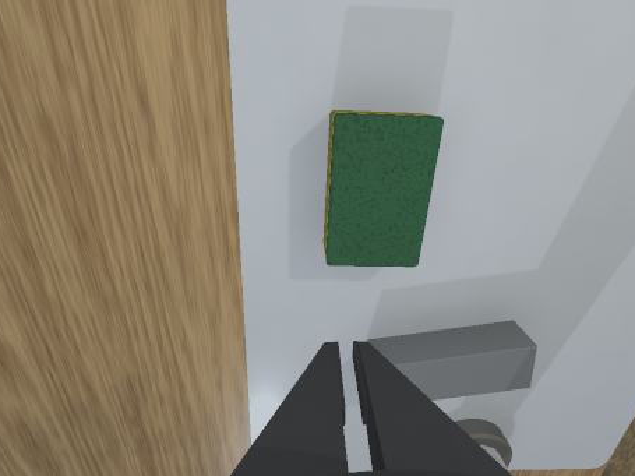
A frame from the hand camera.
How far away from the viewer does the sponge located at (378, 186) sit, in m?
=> 0.217 meters
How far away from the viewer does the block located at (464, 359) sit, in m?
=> 0.282 meters
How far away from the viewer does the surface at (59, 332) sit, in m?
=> 0.299 meters
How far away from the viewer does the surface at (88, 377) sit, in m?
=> 0.322 meters
